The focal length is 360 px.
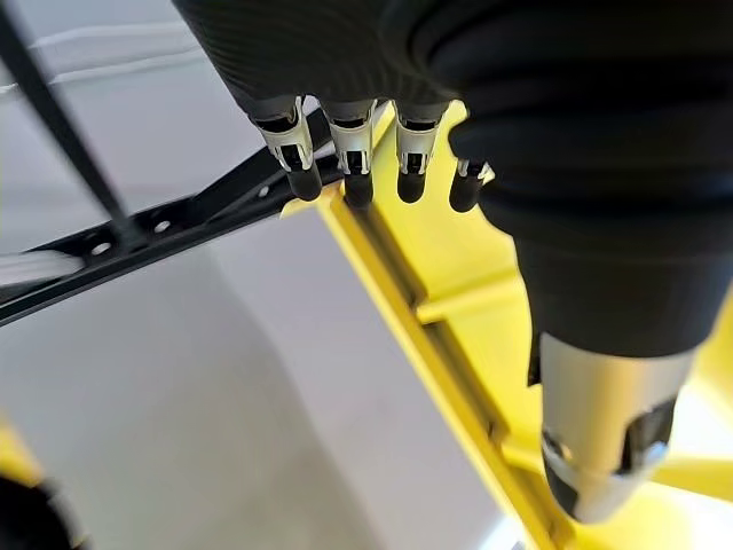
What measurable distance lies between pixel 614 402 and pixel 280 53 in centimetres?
9.5

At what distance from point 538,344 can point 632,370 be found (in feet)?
0.05

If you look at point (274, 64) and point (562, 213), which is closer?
point (562, 213)

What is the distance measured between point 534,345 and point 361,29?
7.0cm

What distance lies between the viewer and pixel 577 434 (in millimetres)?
74

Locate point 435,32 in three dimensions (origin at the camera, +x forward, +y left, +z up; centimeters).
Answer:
(5.5, -0.9, 4.0)

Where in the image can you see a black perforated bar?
(172, 222)

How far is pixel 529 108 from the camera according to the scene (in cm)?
5.1

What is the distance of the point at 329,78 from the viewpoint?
0.259 feet

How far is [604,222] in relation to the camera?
0.05 m

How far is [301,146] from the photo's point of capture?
15.3 centimetres

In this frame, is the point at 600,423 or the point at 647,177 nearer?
the point at 647,177

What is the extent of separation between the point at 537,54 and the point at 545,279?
1.32 inches

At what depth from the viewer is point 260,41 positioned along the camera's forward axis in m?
0.07

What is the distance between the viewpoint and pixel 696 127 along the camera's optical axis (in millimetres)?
42

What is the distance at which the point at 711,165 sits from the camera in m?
0.04

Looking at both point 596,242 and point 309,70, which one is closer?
point 596,242

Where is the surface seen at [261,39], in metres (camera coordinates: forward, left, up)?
(0.072, 0.022, 0.051)
